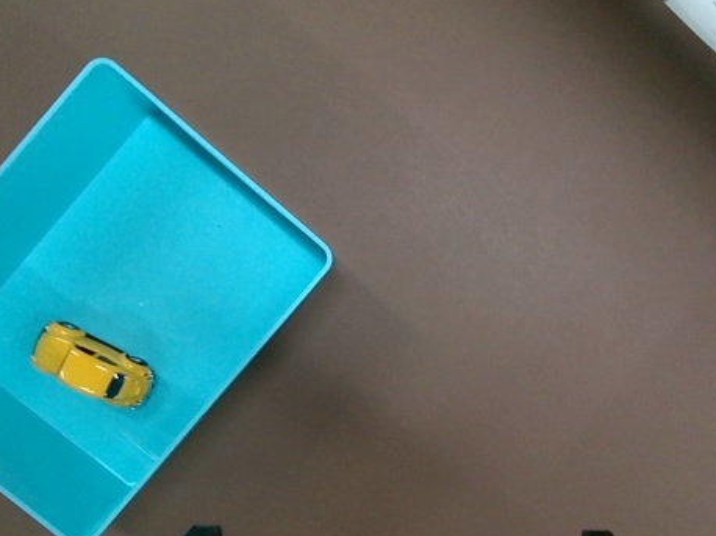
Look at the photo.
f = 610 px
Measure longest side of the car. In cm, please. approximately 10.6 centimetres
Jaw opening for the car? In cm, please. approximately 4.8 centimetres
The teal bin — depth? In cm, please. approximately 56.8 centimetres
If I'm looking through this camera, how far away is the car? In cm, please. approximately 53.7 centimetres
